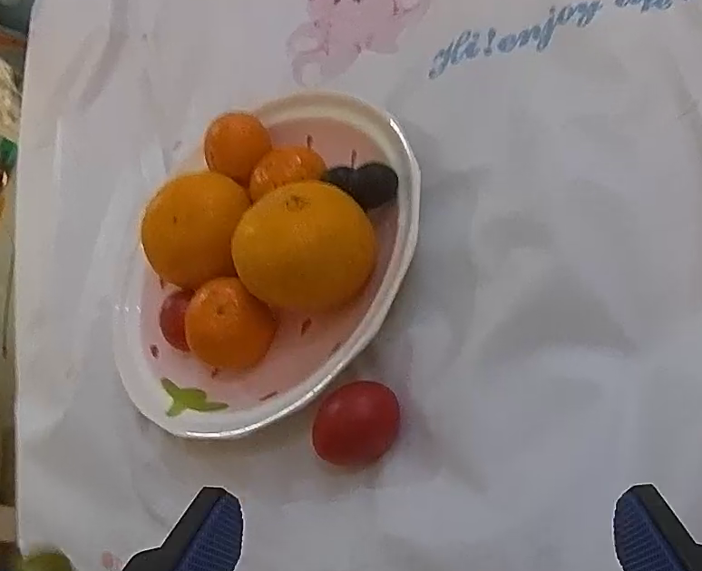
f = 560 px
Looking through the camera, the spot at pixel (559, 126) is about 22.6 cm away.
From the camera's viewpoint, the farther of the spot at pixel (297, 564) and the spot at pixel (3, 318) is the spot at pixel (3, 318).
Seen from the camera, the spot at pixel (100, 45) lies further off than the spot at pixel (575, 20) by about 22.9 cm.
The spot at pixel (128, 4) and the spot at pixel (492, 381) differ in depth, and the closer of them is the spot at pixel (492, 381).
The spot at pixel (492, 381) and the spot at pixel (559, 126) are 11.6 cm apart.
